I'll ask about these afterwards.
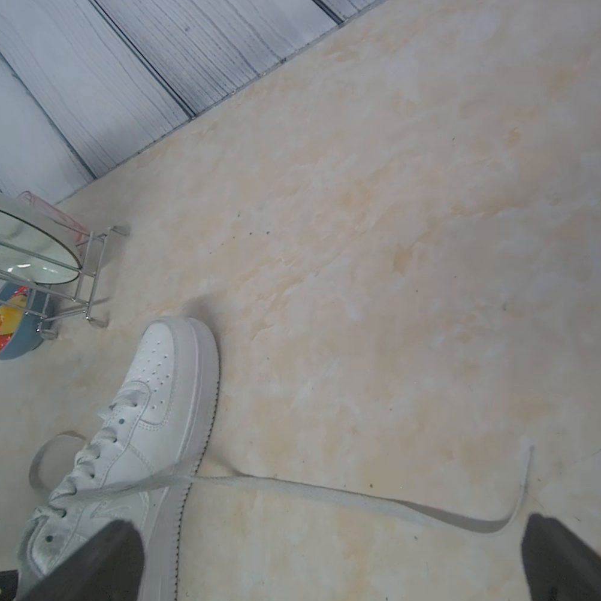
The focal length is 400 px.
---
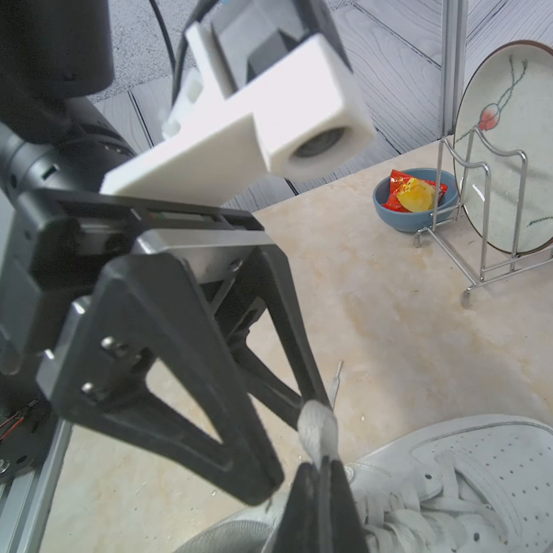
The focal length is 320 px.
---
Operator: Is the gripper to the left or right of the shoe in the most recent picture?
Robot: left
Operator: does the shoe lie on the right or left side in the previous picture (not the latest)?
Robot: left
